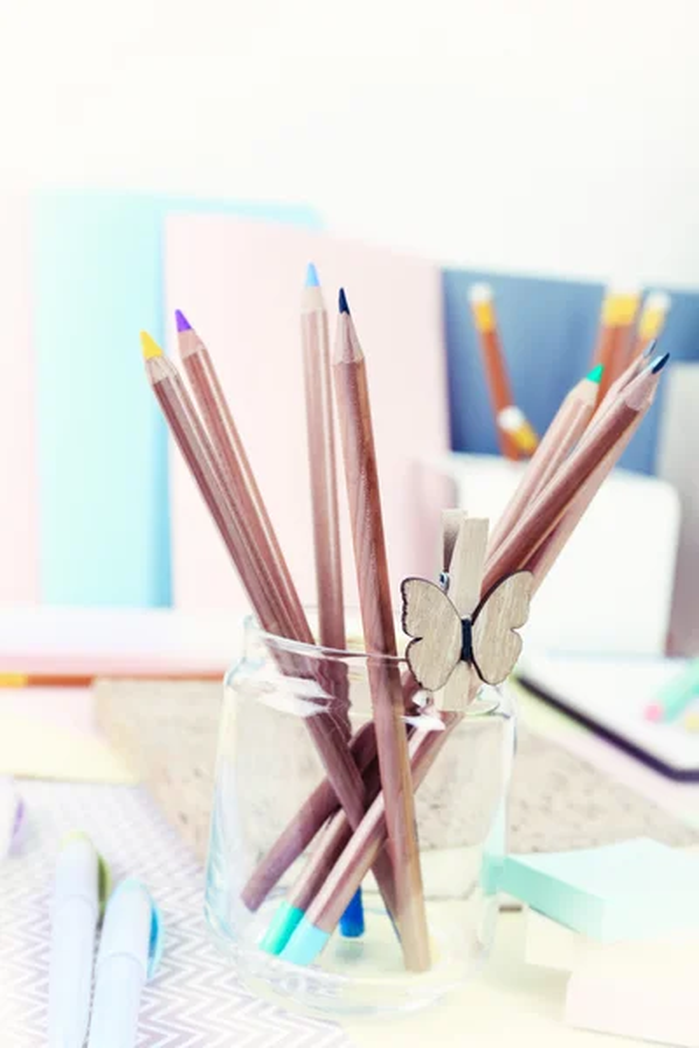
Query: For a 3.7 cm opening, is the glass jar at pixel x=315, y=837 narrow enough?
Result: no
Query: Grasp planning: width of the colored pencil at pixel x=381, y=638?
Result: roughly 0.6 cm
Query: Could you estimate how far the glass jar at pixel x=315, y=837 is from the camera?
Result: The camera is 42.5 cm from the glass jar at pixel x=315, y=837.
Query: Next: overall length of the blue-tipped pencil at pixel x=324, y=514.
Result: About 16.9 cm.
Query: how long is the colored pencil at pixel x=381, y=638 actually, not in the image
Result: Probably 16.1 cm.
